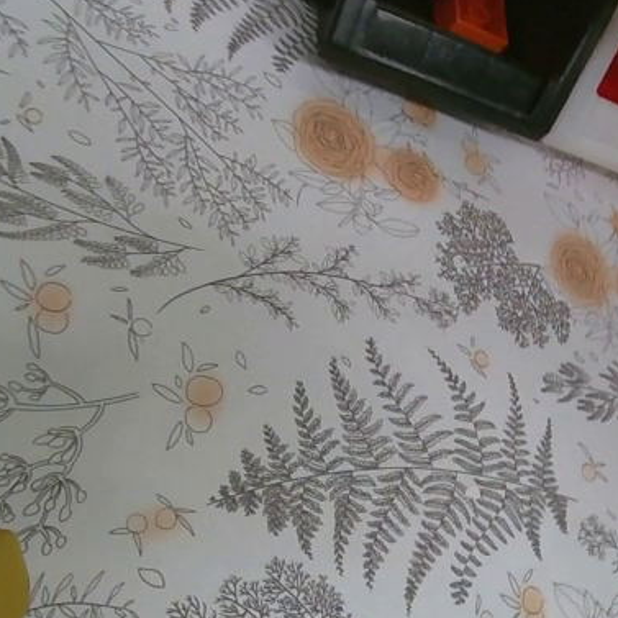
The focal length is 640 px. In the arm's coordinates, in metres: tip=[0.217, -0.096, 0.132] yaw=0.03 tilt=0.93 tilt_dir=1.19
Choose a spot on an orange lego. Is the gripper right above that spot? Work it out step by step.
Orange lego: at (471, 12)
Where the gripper would land: (152, 563)
Gap right in the picture ~ 0.127 m
Gap up in the picture ~ 0.253 m
Picture right, in the arm's axes = (cos(yaw), sin(yaw)) = (cos(0.03), sin(0.03)) = (1.000, 0.030)
Picture up, in the arm's axes = (-sin(yaw), cos(yaw)) = (-0.030, 1.000)
Move = gap right * picture right + gap up * picture up = 0.127 * (1.000, 0.030) + 0.253 * (-0.030, 1.000) = (0.119, 0.257) m
New position = tip + move = (0.217, -0.096) + (0.119, 0.257) = (0.336, 0.161) m
Length of the move = sqrt(0.119**2 + 0.257**2) = 0.283 m
Lined up (within 0.02 m)? 0.283 >= 0.02, so no
